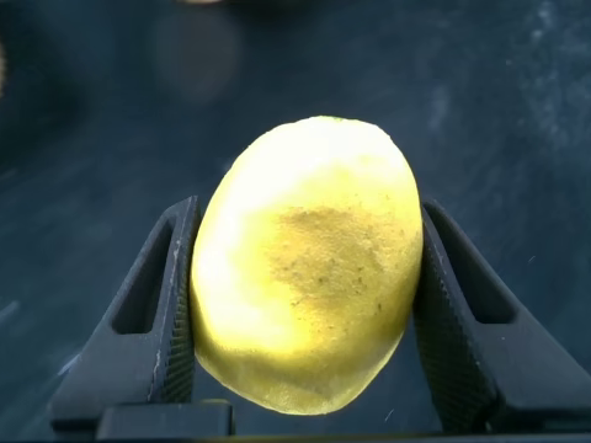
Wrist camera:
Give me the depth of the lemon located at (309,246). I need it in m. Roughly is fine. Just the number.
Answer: 0.08
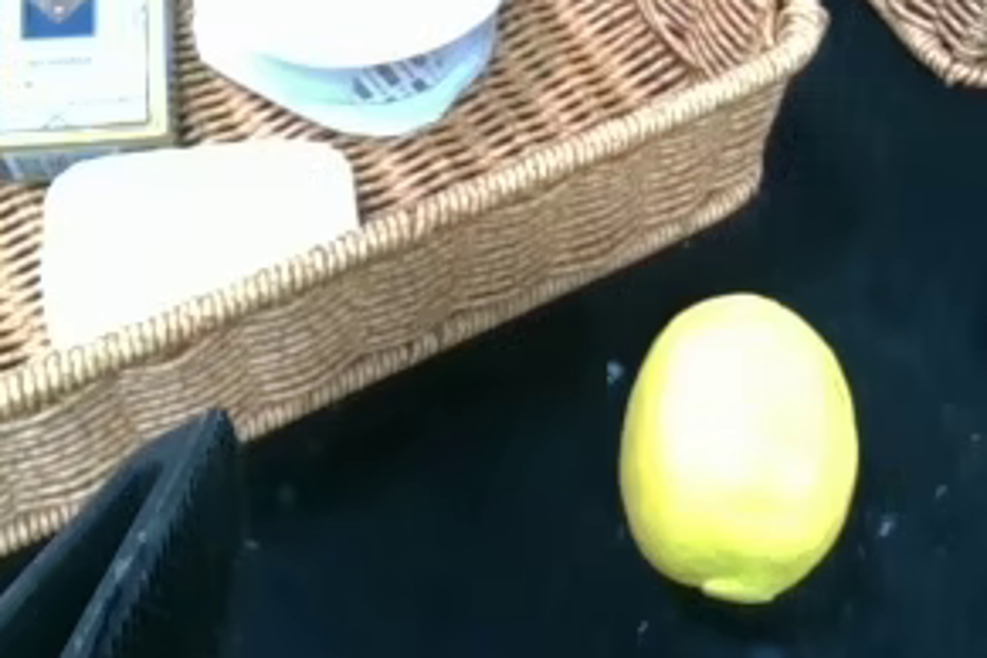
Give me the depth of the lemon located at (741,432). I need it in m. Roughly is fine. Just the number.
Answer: 0.26
